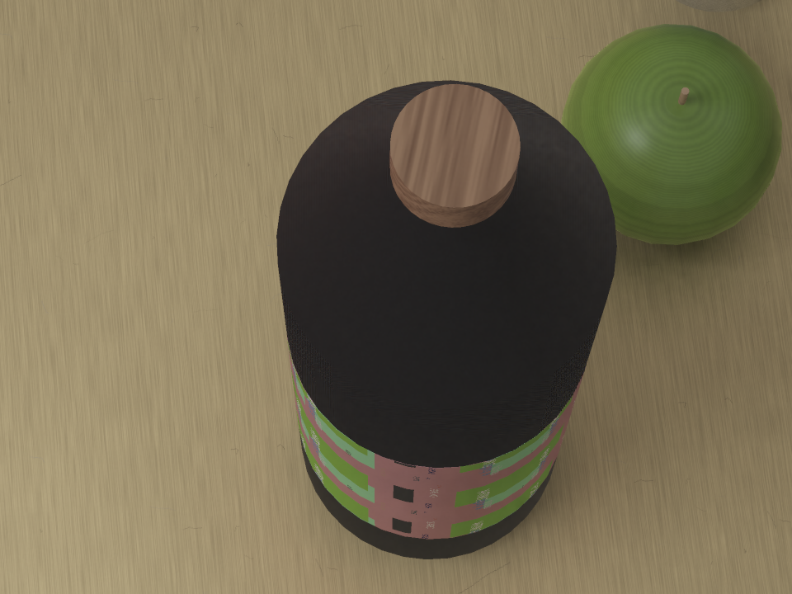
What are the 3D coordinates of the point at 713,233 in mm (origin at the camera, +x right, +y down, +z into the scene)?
(106, -21, 905)

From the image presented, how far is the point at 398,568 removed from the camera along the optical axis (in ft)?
2.984

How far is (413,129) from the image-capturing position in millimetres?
622

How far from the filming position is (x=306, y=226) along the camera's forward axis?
0.682 m

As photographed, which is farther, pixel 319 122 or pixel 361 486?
pixel 319 122

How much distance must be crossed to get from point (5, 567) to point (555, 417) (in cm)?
23.5

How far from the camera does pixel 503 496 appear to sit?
0.829 meters

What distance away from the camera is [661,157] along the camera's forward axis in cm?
88.0

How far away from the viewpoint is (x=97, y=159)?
0.946m

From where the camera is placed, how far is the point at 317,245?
677 mm

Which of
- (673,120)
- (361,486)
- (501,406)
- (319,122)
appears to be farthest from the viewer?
(319,122)

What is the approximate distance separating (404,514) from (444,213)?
0.752ft

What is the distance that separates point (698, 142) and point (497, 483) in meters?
0.147

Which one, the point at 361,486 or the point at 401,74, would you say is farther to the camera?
the point at 401,74

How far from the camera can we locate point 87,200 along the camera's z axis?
0.942m

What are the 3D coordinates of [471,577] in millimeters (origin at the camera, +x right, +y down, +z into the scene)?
(25, 94, 909)

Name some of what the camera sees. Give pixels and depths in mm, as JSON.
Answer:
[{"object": "bottle", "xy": [440, 309], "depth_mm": 659}]

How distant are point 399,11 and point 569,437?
166 millimetres
